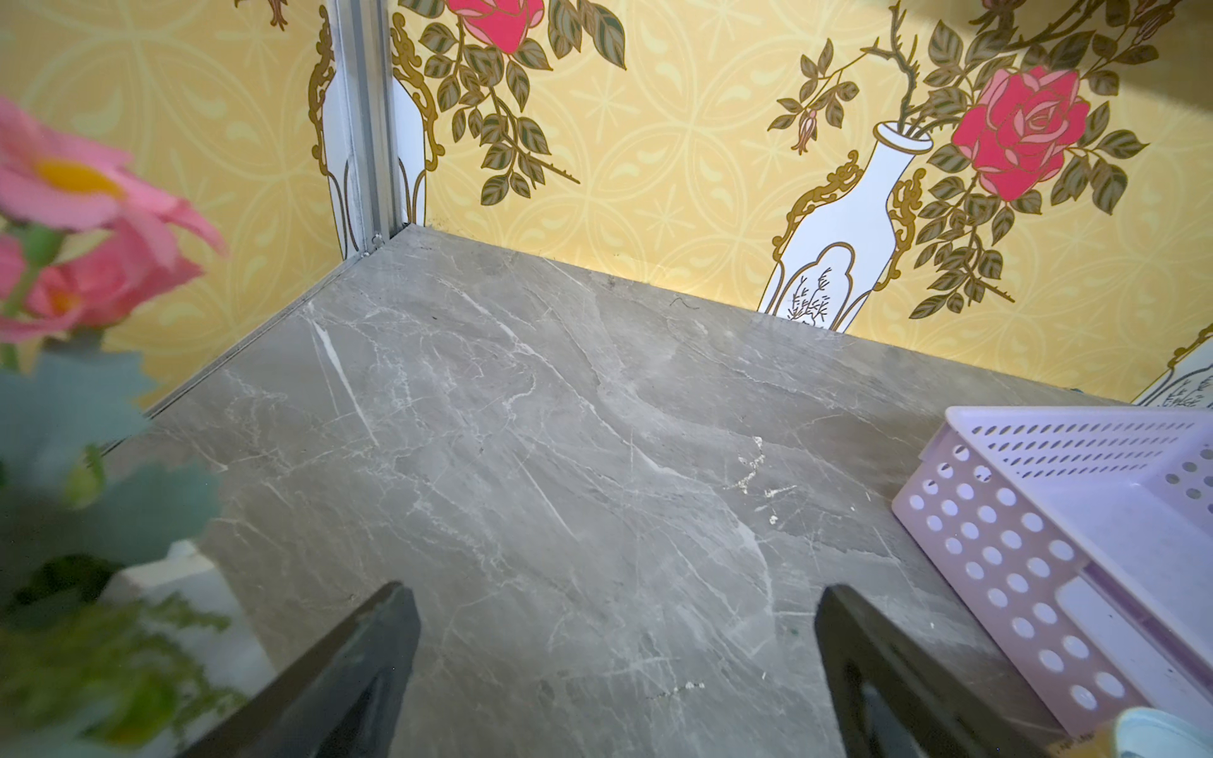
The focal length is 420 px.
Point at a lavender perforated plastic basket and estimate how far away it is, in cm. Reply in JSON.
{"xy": [1109, 593], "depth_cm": 19.8}
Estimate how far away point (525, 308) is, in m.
0.401
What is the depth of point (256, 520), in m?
0.204
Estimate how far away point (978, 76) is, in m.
0.408
